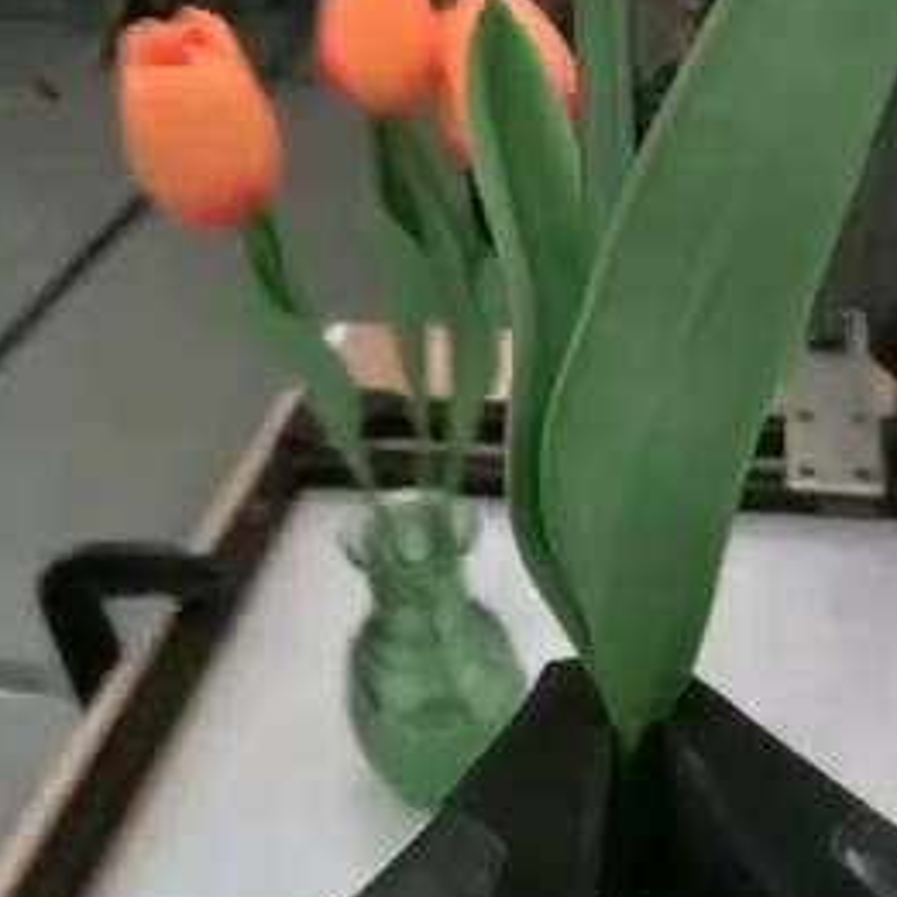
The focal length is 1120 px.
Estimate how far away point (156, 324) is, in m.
2.657
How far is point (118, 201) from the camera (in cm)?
326.6
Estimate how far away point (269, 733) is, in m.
0.511
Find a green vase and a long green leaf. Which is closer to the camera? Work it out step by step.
Green vase: at (438, 685), depth ≈ 42.8 cm
Long green leaf: at (555, 249), depth ≈ 10.7 cm
Compare the depths: 10.7 < 42.8
Closer: long green leaf
